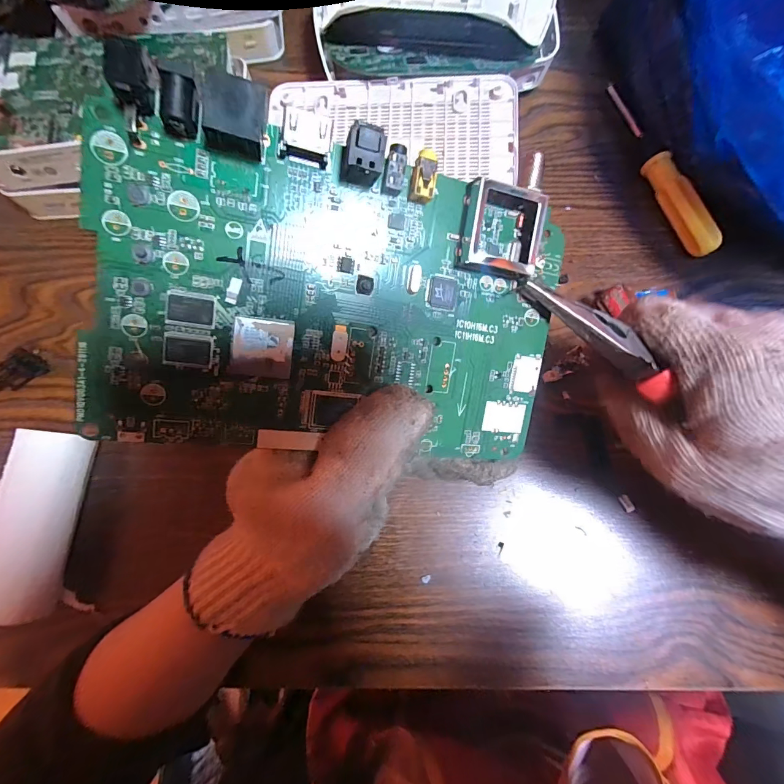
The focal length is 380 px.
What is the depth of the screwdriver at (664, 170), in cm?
28.2
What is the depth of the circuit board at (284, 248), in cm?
13.1
